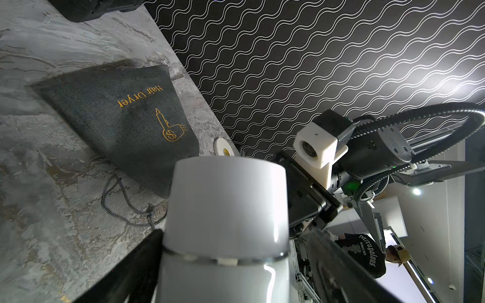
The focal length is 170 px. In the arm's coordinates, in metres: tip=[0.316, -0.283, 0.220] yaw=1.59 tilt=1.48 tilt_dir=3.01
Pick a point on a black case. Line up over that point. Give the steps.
Black case: pixel (79, 10)
Spot straight below the gripper: (239, 239)
Offset right in the picture: about -0.219 m
Offset up in the picture: about 0.299 m
Picture right, in the arm's axes = (cos(yaw), sin(yaw)) = (cos(1.59), sin(1.59)) = (-0.019, 1.000)
Picture up, in the arm's axes = (-sin(yaw), cos(yaw)) = (-1.000, -0.019)
Move = offset right * picture right + offset up * picture up = -0.219 * (-0.019, 1.000) + 0.299 * (-1.000, -0.019) = (-0.295, -0.225) m
Target = tip + move = (0.316, -0.283) + (-0.295, -0.225) = (0.021, -0.508) m
Length of the move = sqrt((-0.295)^2 + (-0.225)^2) = 0.371 m
Already lined up (within 0.02 m)? 0.371 >= 0.02, so no
